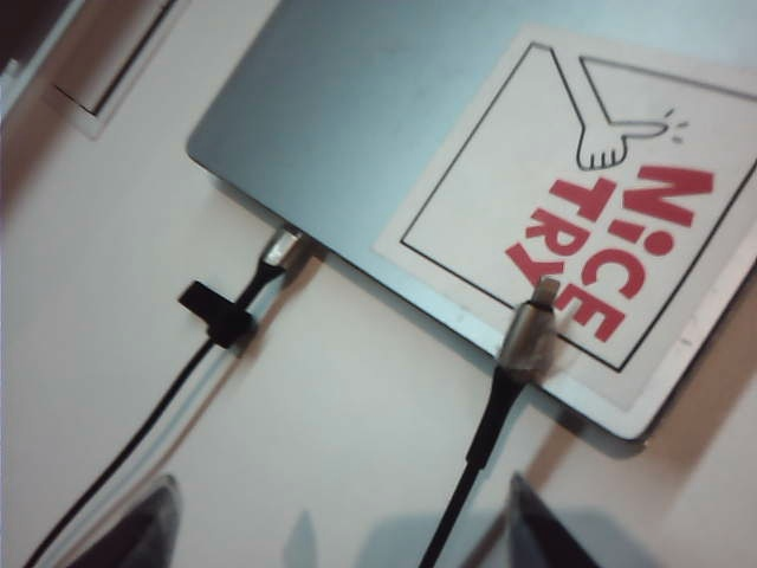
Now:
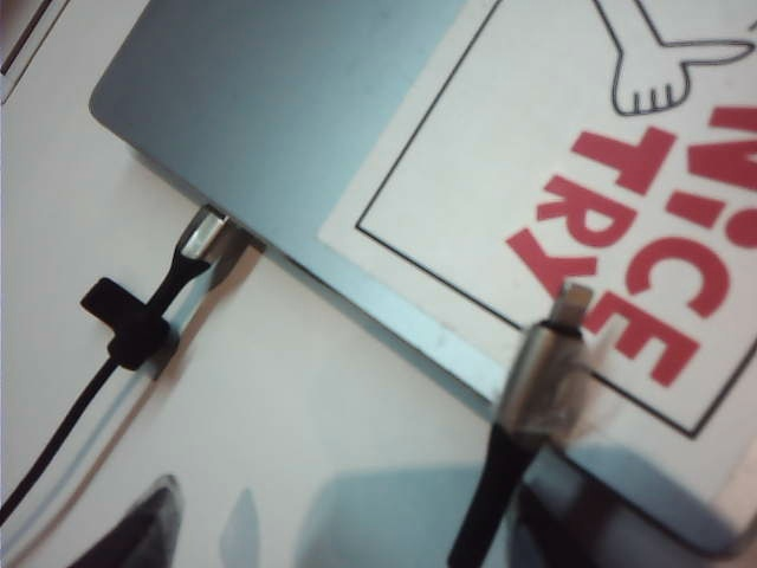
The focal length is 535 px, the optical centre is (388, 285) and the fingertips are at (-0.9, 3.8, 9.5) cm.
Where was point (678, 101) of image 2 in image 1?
[619, 161]
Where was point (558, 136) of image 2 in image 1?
[540, 182]
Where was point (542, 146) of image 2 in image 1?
[529, 188]
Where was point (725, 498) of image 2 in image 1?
[637, 407]
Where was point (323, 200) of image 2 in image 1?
[376, 223]
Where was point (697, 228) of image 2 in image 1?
[627, 243]
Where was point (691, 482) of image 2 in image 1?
[618, 399]
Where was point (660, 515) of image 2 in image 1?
[599, 420]
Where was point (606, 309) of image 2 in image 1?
[568, 294]
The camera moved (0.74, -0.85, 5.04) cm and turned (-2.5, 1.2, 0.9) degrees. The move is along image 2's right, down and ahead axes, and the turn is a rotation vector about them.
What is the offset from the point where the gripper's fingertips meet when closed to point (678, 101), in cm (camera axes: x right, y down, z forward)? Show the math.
Same point in image 1: (619, 161)
Lens distortion: small
With the camera's turn undone = (619, 161) rotated by (2.5, -1.2, -0.9) degrees = (606, 134)
Shift in x = 606 - 678 = -72 px
Pixels from centre = 606 - 388 = 218 px
Depth = (focal length · move right - pixels from centre · move ahead) / shift = (535 · 0.74 - 218 · 5.04) / (-72) = (395.9 - 1098.72) / (-72) = -702.82 / (-72) = 9.8 cm
Right of the camera = (x - centre x) · depth / focal length = (678 - 388) · 9.8 / 535 = 5.3 cm
Down from the camera = (y - centre y) · depth / focal length = (101 - 285) · 9.8 / 535 = -3.4 cm
Offset = (right, down, depth) - fingertips = (5.3, -3.4, 9.8) - (-0.9, 3.8, 9.5) = (6.2, -7.2, 0.3) cm
Between the fingers? no
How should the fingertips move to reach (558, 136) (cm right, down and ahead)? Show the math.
Same point in image 1: (540, 182)
Lens distortion: small
With the camera's turn undone = (540, 182) rotated by (2.5, -1.2, -0.9) degrees = (528, 156)
Shift in x = 528 - 558 = -30 px
Pixels from centre = 528 - 388 = 140 px
Depth = (focal length · move right - pixels from centre · move ahead) / shift = (535 · 0.74 - 140 · 5.04) / (-30) = (395.9 - 705.6) / (-30) = -309.7 / (-30) = 10.3 cm
Right of the camera = (x - centre x) · depth / focal length = (558 - 388) · 10.3 / 535 = 3.3 cm
Down from the camera = (y - centre y) · depth / focal length = (136 - 285) · 10.3 / 535 = -2.9 cm
Offset = (right, down, depth) - fingertips = (3.3, -2.9, 10.3) - (-0.9, 3.8, 9.5) = (4.2, -6.7, 0.8) cm
Between the fingers? no
